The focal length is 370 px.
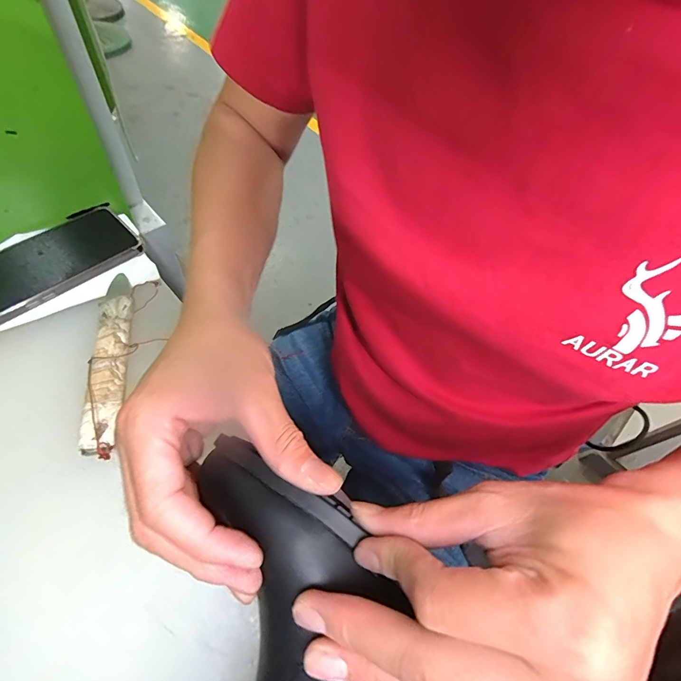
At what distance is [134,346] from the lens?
0.317 m

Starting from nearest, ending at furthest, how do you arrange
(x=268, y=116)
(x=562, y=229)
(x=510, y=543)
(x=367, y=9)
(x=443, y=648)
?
(x=443, y=648)
(x=510, y=543)
(x=562, y=229)
(x=367, y=9)
(x=268, y=116)

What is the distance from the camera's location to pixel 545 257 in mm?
194

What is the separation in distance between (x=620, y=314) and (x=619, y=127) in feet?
0.284

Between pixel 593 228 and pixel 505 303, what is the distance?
5.7 centimetres

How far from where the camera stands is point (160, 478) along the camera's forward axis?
0.171 metres

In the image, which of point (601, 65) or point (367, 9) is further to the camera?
point (367, 9)

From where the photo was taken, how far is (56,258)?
39.2cm

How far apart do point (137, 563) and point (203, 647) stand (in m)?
0.068

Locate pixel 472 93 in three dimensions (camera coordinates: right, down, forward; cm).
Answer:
(6.2, -11.6, 17.6)

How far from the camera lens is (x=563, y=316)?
0.666 feet

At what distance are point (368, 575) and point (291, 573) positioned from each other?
0.038 meters

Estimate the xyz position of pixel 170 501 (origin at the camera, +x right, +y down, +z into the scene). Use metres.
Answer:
(-0.077, 0.073, 0.169)

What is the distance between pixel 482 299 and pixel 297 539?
0.556 feet

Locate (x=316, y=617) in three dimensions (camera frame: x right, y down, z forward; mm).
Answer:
(-10, 121, 164)

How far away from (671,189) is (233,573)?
0.252 meters

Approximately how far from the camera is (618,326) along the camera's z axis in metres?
0.193

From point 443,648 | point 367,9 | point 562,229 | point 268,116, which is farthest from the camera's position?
point 268,116

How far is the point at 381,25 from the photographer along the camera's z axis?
20.0 cm

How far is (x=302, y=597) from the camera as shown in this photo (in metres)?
0.171

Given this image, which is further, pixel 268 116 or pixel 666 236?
pixel 268 116

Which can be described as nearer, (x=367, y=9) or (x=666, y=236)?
(x=666, y=236)

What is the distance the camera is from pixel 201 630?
8.98 inches
